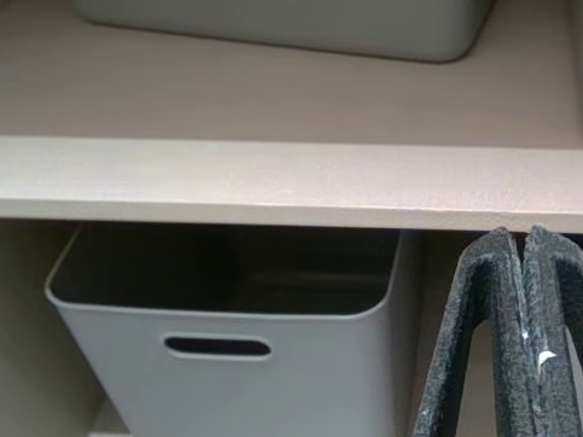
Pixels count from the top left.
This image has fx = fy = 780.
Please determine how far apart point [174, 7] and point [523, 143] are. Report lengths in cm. 29.4 cm
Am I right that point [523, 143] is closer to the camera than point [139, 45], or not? Yes
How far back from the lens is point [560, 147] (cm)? 49.0 cm
